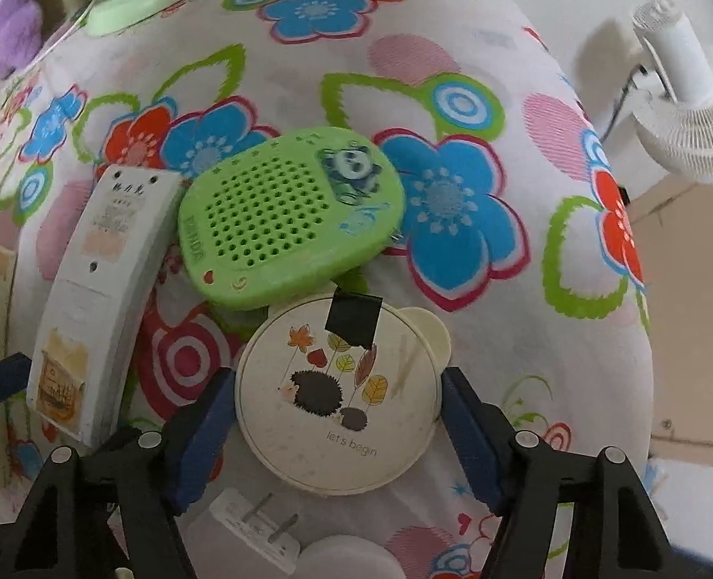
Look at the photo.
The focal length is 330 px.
Does pixel (352,541) sit beyond the 5cm mark from the camera?
[1] Yes
[2] No
Answer: [1] Yes
Depth to pixel (79,452), please.
[1] 3.8cm
[2] 8.2cm
Answer: [2] 8.2cm
I need to know: is the white plug adapter at (245,548) over 5cm from the camera?
[1] Yes
[2] No
Answer: [1] Yes
In this picture, how far from the camera is pixel (163,343)?
[1] 17.3cm
[2] 5.9cm
[3] 12.1cm
[4] 8.5cm
Answer: [3] 12.1cm
Is the green perforated panda case at (287,216) less than 30cm from the camera?
[1] No
[2] Yes
Answer: [2] Yes
Is the camera more than 7cm away from pixel (60,274)?
[1] Yes
[2] No
Answer: [1] Yes
depth of pixel (230,356)
[1] 5.7cm
[2] 12.1cm
Answer: [2] 12.1cm
If I'm looking through this camera, how far away is pixel (79,235)?
[1] 10.6cm
[2] 20.6cm
Answer: [1] 10.6cm
